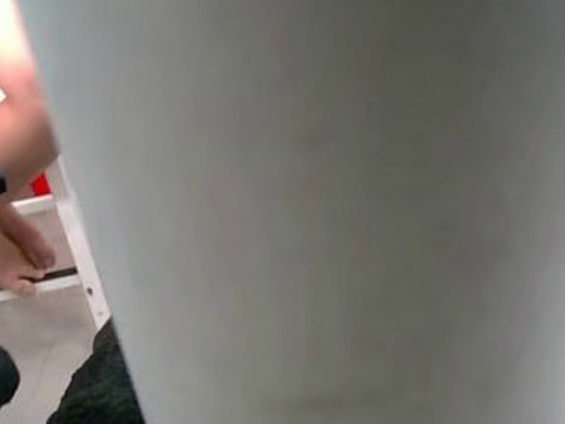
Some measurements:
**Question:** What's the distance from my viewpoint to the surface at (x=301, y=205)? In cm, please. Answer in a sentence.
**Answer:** From where the picture was taken, the surface at (x=301, y=205) is about 5.5 cm away.

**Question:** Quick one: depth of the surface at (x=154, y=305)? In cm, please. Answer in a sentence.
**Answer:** The surface at (x=154, y=305) is at a depth of 6.6 cm.

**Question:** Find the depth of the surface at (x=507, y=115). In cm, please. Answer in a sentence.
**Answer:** From the lens, the surface at (x=507, y=115) is about 5.1 cm away.

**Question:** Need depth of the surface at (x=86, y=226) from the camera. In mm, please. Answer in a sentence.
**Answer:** The surface at (x=86, y=226) lies at roughly 70 mm from the camera.

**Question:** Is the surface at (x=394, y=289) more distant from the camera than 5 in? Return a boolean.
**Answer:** false

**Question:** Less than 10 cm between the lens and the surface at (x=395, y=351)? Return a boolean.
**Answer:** true

